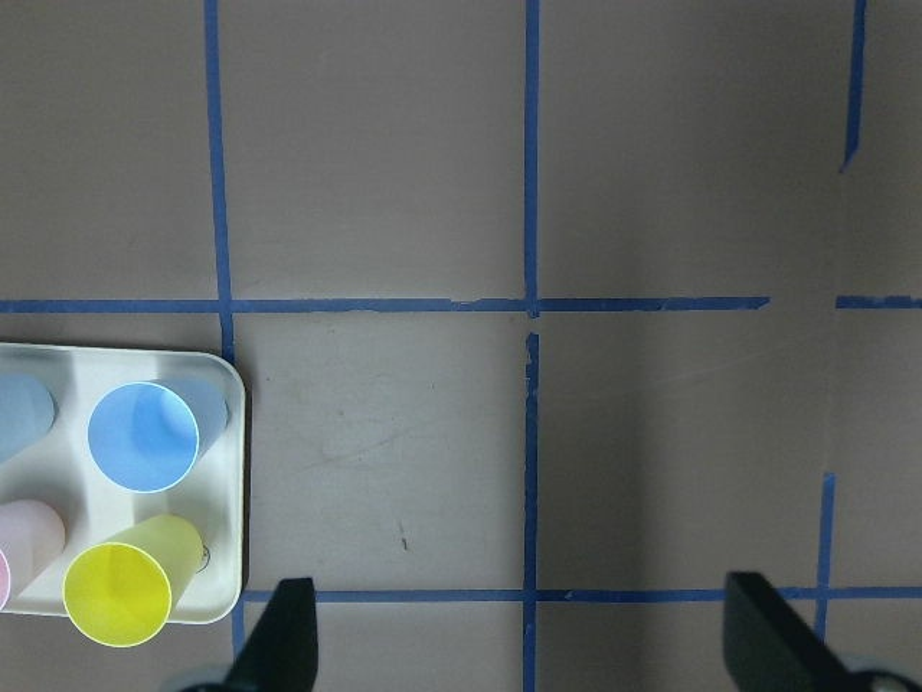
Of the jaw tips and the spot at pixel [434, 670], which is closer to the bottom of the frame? The spot at pixel [434, 670].
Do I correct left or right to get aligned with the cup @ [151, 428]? Left.
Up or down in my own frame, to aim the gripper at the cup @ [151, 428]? Down.
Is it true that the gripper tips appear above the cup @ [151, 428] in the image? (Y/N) N.
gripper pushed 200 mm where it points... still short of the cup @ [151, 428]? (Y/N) Y.
